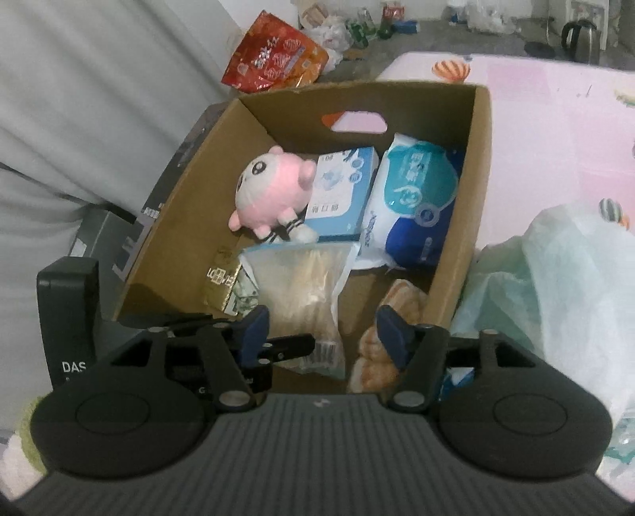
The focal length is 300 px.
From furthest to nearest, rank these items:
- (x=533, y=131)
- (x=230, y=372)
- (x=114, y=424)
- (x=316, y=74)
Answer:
(x=316, y=74), (x=533, y=131), (x=230, y=372), (x=114, y=424)

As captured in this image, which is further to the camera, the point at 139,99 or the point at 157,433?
the point at 139,99

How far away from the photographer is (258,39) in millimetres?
1090

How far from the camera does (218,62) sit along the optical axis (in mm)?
1268

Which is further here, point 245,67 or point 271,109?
point 245,67

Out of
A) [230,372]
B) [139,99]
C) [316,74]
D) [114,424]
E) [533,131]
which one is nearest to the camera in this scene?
[114,424]

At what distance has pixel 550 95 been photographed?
0.985ft

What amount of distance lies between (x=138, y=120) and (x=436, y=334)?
1.386 m

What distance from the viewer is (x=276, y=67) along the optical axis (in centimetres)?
121.1

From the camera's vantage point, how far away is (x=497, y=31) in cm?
97.5

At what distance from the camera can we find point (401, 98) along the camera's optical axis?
0.254 m

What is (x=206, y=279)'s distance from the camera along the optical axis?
13.77 inches

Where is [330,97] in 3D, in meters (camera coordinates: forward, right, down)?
(0.298, 0.010, -0.163)

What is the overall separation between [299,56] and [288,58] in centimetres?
5.6

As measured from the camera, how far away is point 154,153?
1.132m

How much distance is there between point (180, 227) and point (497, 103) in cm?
45.7

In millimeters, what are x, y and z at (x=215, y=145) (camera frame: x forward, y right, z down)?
(338, -132, -123)

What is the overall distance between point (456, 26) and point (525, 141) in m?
1.383

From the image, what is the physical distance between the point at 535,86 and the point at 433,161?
0.274m

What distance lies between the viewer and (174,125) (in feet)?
3.904

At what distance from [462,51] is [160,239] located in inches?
56.04

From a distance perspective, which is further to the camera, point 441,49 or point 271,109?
point 441,49

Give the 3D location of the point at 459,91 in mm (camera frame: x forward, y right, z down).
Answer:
(214, 121, -134)
